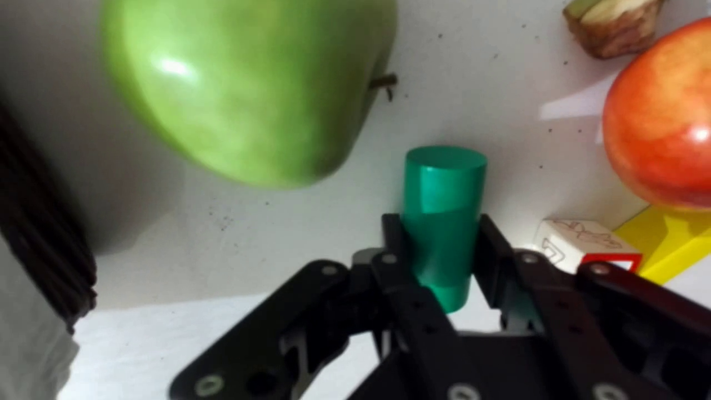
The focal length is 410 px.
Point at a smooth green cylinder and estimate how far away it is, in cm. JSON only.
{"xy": [444, 189], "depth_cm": 14.0}
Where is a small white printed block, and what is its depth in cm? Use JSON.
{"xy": [583, 244], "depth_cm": 17.6}
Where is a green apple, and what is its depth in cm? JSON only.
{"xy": [249, 83], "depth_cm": 9.8}
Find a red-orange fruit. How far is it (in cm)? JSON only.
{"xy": [661, 122], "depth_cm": 13.0}
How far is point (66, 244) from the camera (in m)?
0.131
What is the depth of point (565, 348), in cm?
8.1
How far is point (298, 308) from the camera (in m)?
0.102
